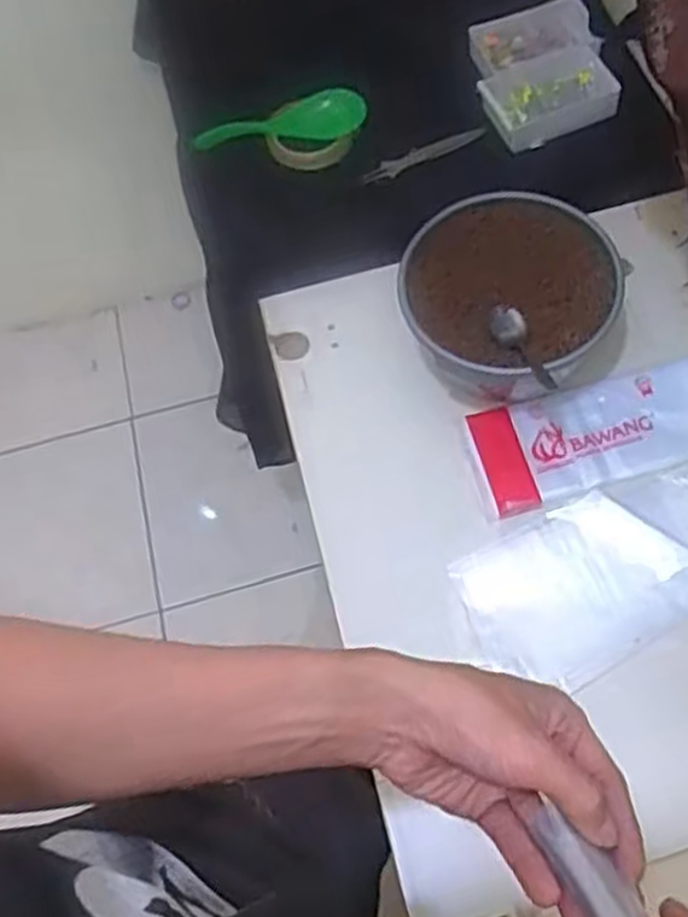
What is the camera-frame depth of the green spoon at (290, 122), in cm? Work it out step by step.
Opposite edges: (194, 148), (359, 93)
Real size across the line of sight ≈ 19.8 cm
Size in the image = √((359 - 194)² + (148 - 93)²) = 174 px
Focal length ≈ 860 px
Distance = focal length × real size / size in the image = 860 × 19.8 / 174 = 97.9 cm
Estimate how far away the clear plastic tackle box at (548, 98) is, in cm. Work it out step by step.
Opposite edges: (491, 123), (613, 74)
Real size across the line of sight ≈ 14.9 cm
Size in the image = √((613 - 491)² + (123 - 74)²) = 131 px
Distance = focal length × real size / size in the image = 860 × 14.9 / 131 = 97.8 cm
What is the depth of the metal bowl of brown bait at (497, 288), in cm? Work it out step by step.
Opposite edges: (396, 292), (626, 292)
Real size across the line of sight ≈ 21.5 cm
Size in the image = 626 - 396 = 230 px
Distance = focal length × real size / size in the image = 860 × 21.5 / 230 = 80.4 cm
